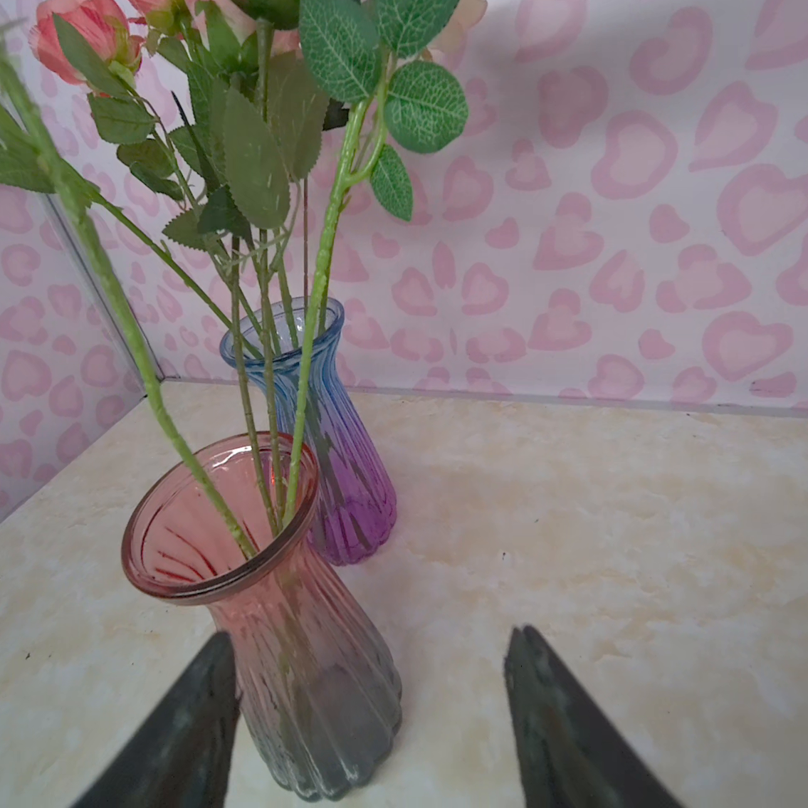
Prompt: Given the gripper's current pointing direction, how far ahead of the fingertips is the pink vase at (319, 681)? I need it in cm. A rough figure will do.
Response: 11 centimetres

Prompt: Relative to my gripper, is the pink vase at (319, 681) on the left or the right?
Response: left

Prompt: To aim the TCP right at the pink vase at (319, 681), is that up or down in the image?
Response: down

